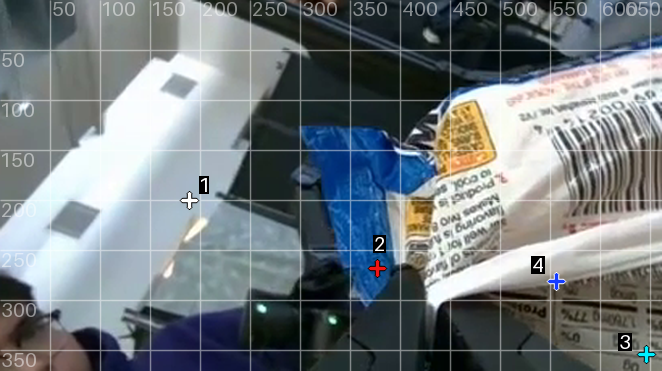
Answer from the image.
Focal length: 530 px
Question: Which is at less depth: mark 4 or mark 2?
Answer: I'd say mark 4.

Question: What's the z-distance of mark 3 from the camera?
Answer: Roughly 0.08 m from the viewpoint.

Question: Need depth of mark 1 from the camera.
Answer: Somewhere near 3.83 m.

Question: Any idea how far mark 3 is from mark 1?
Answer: The distance is about 3.89 m.

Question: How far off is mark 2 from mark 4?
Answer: 0.04 m

